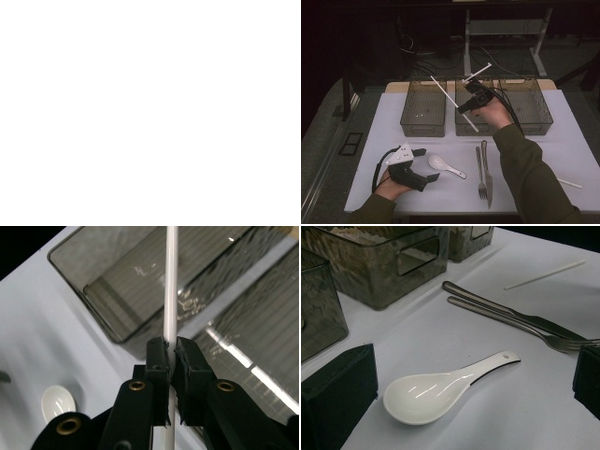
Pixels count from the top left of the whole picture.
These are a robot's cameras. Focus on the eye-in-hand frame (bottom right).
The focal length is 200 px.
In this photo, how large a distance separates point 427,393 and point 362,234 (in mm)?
386

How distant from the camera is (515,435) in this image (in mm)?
154

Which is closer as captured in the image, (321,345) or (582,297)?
(321,345)

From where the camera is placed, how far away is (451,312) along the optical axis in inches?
10.14

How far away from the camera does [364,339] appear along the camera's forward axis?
0.698 ft

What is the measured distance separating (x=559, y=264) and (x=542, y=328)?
0.234 metres

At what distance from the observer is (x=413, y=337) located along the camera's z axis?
22.0 centimetres

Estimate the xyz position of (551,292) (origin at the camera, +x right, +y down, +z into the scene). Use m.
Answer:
(0.160, -0.072, 0.317)

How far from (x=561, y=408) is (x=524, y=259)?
32.2 cm

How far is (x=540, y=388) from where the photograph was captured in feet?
0.610

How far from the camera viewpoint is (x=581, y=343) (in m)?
0.220

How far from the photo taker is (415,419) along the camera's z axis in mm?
148

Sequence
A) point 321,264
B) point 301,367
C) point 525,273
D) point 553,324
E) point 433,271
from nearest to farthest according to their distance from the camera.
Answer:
point 321,264 < point 301,367 < point 553,324 < point 433,271 < point 525,273

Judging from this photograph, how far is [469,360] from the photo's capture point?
0.204m

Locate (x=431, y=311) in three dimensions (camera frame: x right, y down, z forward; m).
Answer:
(-0.024, -0.033, 0.255)

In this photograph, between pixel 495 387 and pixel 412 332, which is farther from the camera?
pixel 412 332

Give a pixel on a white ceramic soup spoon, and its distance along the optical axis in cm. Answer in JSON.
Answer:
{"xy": [441, 391], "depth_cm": 17.2}

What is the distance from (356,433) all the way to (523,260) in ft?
1.310
